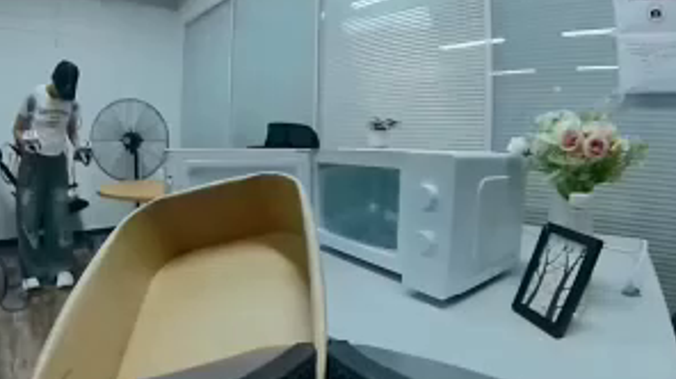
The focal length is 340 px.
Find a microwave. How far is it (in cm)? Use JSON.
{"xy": [439, 218], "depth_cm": 53.9}
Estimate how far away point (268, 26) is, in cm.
252.9
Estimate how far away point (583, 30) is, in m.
1.125
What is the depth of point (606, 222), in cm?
109.0
